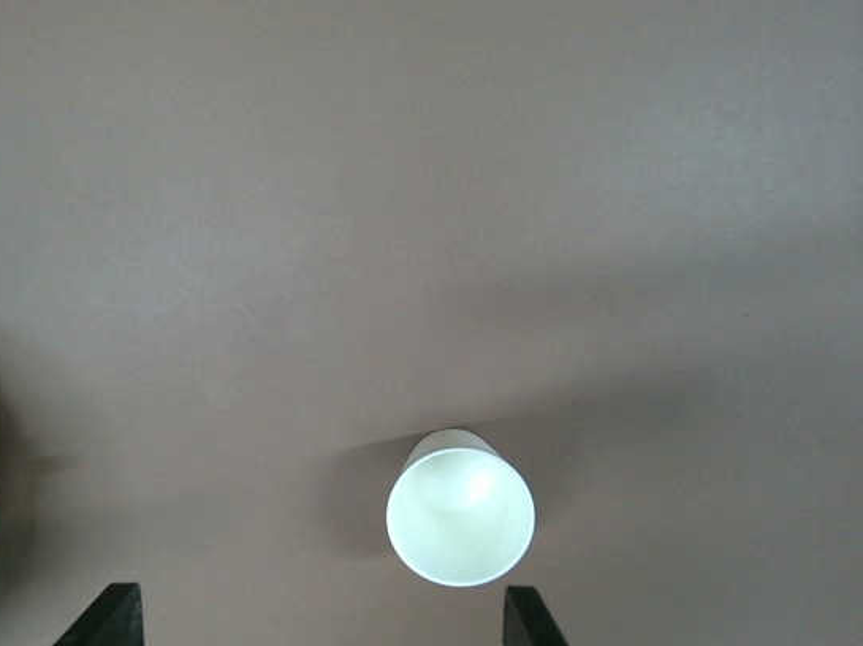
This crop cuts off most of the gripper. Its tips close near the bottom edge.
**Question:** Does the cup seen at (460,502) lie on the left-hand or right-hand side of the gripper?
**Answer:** Right!

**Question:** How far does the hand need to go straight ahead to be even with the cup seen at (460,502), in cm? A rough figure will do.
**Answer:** Something like 24 cm.

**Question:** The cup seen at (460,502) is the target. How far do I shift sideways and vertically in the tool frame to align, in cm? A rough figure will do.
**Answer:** You'd move 8 cm to the right and 4 cm down.

